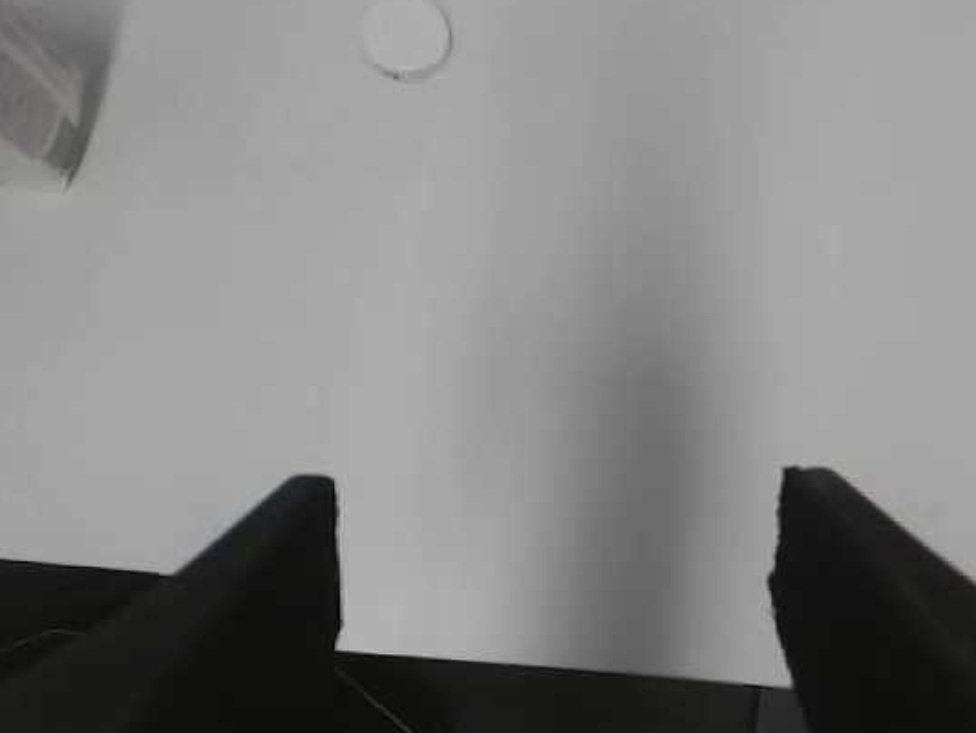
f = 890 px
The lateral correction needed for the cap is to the left.
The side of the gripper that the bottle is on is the left.
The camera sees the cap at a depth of 40.6 cm.
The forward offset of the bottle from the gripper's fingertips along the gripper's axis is 25.1 cm.
